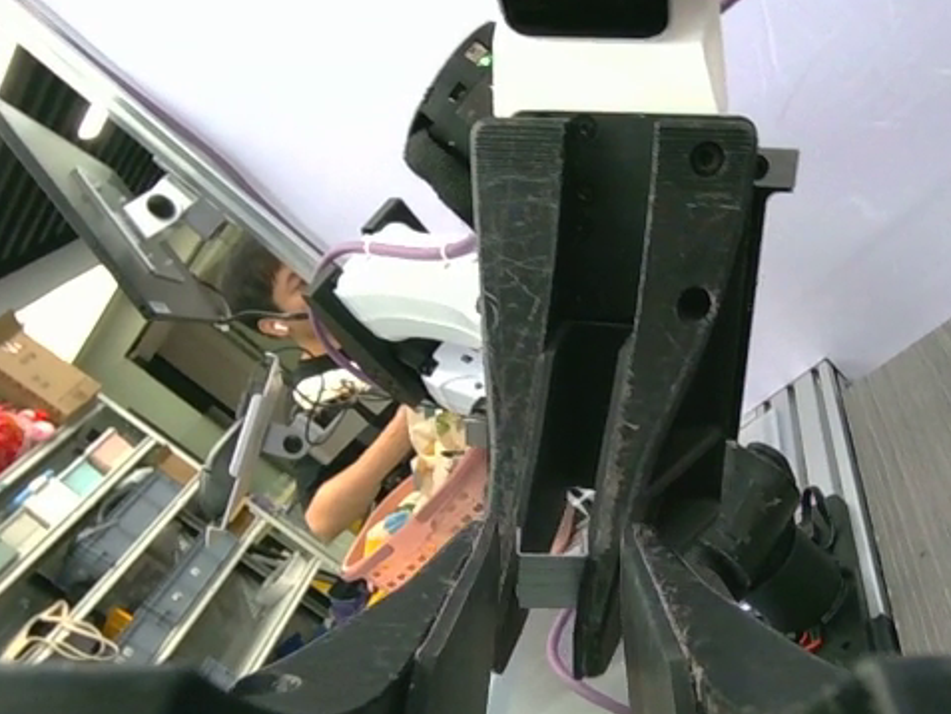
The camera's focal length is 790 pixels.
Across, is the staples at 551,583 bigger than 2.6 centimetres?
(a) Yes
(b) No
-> b
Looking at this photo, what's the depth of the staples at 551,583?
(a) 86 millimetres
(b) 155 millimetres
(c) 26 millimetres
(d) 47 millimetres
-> b
